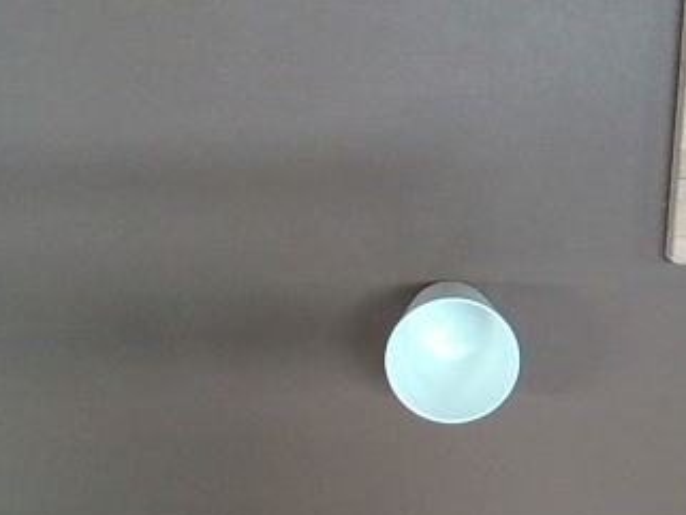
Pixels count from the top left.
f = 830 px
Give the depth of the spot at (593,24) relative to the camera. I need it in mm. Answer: About 501 millimetres
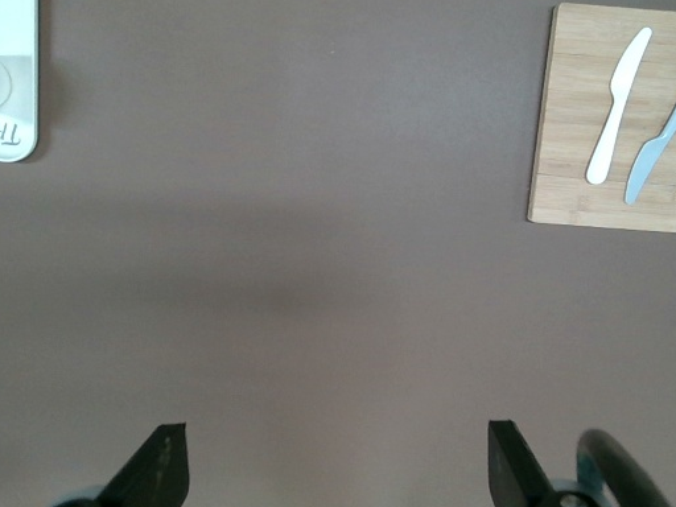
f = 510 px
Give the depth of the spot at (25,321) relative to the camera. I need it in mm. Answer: About 643 millimetres
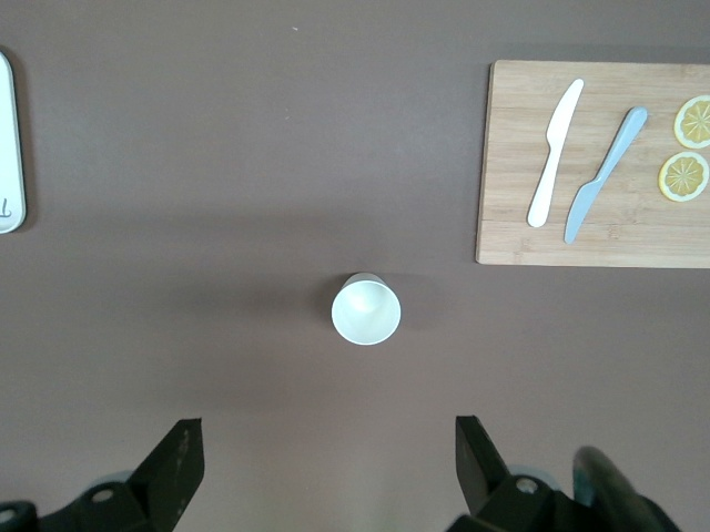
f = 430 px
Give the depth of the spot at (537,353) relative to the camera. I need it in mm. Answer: About 582 millimetres
